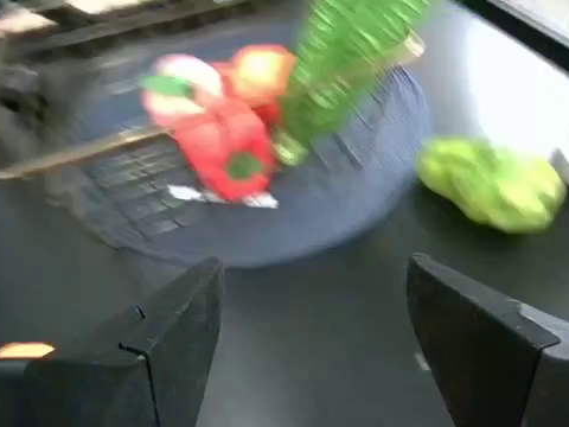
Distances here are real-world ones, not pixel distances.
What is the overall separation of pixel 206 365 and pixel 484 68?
1.547 ft

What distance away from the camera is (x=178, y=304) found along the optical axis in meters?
0.07

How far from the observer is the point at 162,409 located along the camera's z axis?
65 mm

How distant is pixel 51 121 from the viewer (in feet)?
1.44

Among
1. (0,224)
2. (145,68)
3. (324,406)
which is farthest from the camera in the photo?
(145,68)

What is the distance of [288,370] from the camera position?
0.25 m

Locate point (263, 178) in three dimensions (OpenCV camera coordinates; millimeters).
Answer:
(-17, -29, 323)

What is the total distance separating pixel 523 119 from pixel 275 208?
0.27 meters

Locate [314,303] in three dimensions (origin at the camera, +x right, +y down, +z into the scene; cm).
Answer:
(2.2, 6.5, 28.1)

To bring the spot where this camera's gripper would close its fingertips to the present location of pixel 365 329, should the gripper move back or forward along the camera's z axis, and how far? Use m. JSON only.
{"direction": "forward", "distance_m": 0.157}

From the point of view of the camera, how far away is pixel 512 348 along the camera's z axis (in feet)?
0.21

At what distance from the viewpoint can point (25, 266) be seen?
1.051 ft

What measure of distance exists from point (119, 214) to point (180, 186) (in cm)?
5.9

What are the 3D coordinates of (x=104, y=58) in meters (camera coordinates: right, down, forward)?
(-0.242, -0.209, 0.515)

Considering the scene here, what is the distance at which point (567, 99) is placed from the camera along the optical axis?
0.39 metres

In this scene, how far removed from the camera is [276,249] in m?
0.31

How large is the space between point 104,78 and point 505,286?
0.49m

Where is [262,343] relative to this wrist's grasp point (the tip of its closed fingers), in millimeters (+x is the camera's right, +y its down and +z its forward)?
(-26, 72, 157)

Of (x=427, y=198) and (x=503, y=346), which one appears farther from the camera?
(x=427, y=198)

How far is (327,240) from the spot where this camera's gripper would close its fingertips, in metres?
0.20

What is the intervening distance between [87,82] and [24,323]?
31.9 cm

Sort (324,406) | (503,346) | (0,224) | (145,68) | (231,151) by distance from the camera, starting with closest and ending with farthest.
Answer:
(503,346) < (324,406) < (231,151) < (0,224) < (145,68)

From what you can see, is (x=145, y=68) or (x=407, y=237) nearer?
(x=407, y=237)

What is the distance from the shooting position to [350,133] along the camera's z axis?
0.38m

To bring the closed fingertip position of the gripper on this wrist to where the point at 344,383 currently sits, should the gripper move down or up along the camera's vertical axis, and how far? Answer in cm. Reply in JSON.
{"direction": "down", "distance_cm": 9.1}

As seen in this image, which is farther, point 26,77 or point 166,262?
point 26,77

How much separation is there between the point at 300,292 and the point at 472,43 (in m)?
0.39
